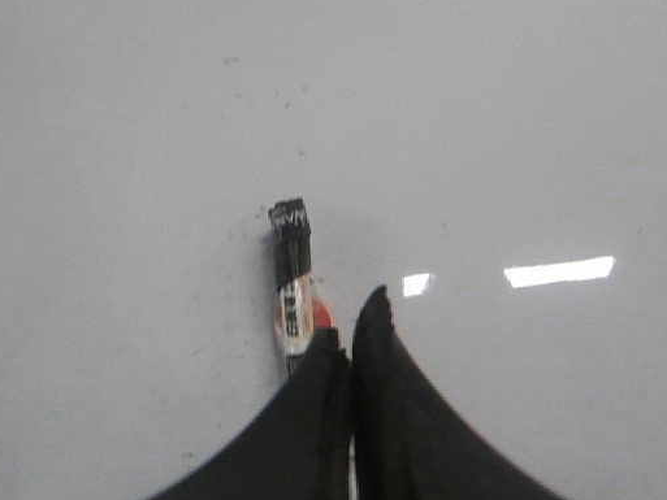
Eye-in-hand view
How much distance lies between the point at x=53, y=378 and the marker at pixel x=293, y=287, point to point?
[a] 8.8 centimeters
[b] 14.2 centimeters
b

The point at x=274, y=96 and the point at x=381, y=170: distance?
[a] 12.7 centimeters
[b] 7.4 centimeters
b

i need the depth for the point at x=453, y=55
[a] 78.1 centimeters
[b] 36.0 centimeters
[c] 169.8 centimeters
b

